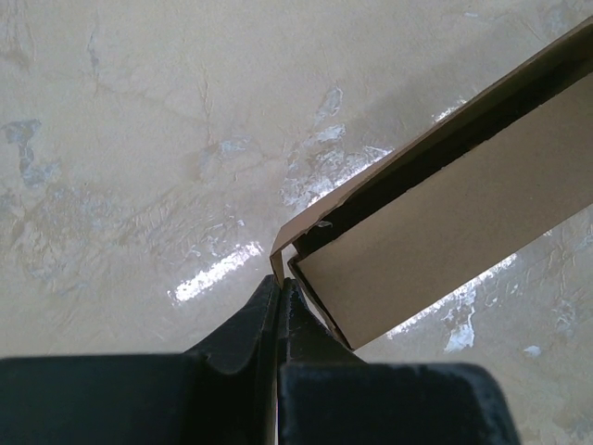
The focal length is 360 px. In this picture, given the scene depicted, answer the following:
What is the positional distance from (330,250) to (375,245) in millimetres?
21

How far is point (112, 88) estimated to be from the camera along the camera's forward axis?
0.911 feet

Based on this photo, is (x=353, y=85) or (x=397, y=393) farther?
(x=353, y=85)

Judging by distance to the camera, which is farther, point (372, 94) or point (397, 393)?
point (372, 94)

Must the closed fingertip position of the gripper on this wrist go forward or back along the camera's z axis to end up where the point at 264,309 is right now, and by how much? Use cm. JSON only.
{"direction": "back", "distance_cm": 4.3}

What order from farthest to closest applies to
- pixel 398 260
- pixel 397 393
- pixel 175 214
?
pixel 175 214
pixel 398 260
pixel 397 393

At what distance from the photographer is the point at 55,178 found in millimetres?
280

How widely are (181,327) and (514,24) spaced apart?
1.057 ft

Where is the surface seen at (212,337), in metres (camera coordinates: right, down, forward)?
(-0.021, 0.027, 0.085)

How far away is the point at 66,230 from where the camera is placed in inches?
10.95

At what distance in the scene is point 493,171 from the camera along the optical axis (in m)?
0.160

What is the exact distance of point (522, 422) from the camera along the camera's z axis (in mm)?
242

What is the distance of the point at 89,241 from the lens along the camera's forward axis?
27.6cm

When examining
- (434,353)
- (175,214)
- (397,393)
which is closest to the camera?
(397,393)

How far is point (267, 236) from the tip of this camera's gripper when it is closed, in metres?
0.117

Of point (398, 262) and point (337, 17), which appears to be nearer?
point (398, 262)

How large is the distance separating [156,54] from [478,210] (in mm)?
255

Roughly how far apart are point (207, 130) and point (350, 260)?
0.165 m

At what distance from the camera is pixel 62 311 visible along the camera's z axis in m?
0.277

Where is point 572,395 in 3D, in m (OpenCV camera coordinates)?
(0.181, 0.114, 0.239)

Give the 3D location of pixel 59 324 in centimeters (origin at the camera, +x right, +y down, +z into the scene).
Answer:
(-18.8, 7.7, 27.6)

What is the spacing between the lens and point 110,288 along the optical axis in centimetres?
27.3

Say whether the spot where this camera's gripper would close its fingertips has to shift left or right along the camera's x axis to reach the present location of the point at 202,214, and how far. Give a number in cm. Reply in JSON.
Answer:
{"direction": "left", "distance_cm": 6.6}

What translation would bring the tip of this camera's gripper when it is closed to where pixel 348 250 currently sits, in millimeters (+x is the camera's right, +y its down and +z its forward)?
(29, -13, 17)

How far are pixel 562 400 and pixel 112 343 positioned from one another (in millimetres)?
322

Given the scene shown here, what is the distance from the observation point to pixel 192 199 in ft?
0.882

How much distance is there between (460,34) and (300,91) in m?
0.120
